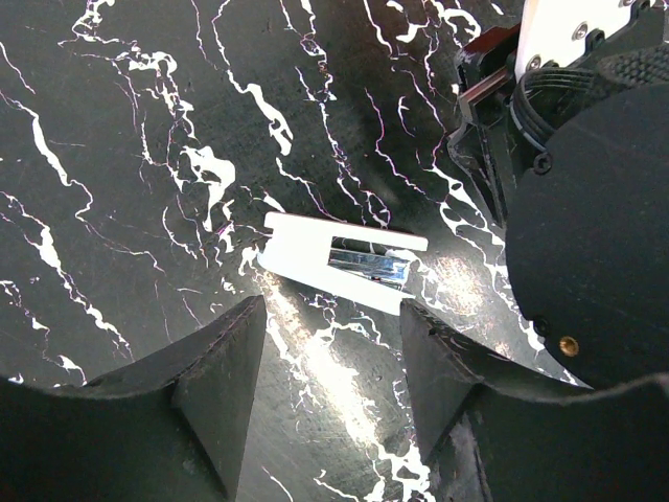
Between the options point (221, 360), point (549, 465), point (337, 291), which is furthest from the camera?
point (337, 291)

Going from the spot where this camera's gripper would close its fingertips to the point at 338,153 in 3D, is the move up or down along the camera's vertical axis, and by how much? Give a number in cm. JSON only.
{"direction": "up", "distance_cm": 8.8}

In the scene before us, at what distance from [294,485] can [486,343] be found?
0.175 meters

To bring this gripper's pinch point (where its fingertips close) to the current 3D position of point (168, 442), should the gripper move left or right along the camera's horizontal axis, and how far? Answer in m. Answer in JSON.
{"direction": "left", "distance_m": 0.026}

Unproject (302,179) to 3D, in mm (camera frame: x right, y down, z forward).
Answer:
(-23, -51, 278)

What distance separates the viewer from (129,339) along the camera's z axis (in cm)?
28.4

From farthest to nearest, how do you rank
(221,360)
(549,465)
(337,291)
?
(337,291) > (221,360) > (549,465)

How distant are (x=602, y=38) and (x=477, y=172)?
0.339ft

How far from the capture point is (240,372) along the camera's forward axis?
0.116 meters

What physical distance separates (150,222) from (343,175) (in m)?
0.136

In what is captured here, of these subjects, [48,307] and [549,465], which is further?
[48,307]

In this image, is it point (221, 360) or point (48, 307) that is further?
point (48, 307)

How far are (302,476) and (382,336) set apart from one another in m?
0.119

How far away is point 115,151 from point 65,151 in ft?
0.111

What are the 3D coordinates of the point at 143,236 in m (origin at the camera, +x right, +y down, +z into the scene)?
(-0.132, -0.012, 0.279)

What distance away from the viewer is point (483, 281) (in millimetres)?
288

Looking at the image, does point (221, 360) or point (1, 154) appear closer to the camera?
point (221, 360)

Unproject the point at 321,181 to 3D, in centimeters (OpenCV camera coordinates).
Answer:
(-1.0, -5.0, 27.9)

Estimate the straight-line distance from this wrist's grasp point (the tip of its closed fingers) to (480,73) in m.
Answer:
0.107

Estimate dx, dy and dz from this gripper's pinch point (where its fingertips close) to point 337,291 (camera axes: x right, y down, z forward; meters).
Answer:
(0.003, 0.004, 0.108)

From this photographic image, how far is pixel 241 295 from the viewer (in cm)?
28.4

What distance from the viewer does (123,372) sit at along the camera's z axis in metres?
0.080

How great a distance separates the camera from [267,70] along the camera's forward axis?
0.891 feet

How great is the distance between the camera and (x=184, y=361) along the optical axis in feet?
0.283

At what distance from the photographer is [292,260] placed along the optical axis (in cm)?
25.5

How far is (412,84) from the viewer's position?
27.5 centimetres

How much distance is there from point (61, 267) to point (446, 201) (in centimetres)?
27.1
